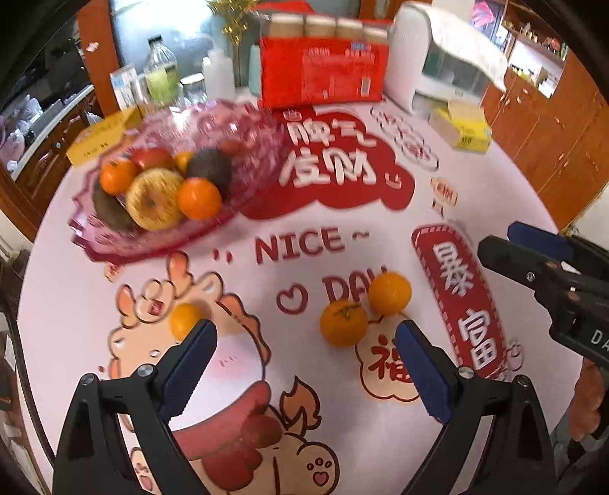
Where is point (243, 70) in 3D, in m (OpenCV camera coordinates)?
(-0.148, -0.465, 0.428)

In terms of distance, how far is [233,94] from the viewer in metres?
0.393

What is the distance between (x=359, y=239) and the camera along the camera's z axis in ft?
0.819

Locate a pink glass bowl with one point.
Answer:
[113,248]

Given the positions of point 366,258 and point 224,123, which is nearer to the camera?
point 366,258

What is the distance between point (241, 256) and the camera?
23.0 centimetres

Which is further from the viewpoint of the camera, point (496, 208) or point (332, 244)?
point (496, 208)

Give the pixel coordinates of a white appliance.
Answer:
(407, 57)

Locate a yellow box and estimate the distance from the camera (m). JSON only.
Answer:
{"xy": [462, 127], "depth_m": 0.347}

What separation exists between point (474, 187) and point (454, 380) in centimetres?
40.5

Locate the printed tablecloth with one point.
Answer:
(266, 190)

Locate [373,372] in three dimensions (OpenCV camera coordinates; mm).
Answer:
(62, 101, 184)

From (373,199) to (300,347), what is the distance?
197 millimetres

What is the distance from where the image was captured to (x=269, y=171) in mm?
198

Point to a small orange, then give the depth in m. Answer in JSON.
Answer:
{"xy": [182, 318], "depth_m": 0.168}

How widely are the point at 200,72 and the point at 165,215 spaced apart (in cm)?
45.9

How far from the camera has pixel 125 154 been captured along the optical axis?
239 mm

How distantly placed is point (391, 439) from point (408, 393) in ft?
0.153

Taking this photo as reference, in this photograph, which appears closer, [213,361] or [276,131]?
[213,361]

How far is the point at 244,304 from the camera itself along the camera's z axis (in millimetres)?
207

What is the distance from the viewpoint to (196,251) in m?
0.229

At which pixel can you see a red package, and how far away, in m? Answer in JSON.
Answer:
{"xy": [324, 72], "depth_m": 0.330}

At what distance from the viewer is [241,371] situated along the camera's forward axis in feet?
0.583
